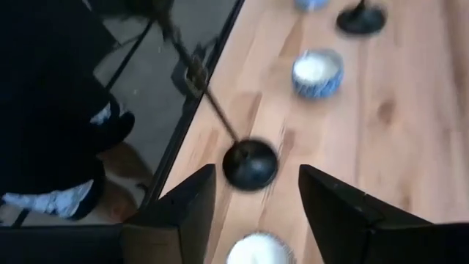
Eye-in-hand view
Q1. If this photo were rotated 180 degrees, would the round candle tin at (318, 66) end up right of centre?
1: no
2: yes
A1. 1

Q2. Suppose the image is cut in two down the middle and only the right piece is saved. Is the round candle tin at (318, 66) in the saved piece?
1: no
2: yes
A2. 2

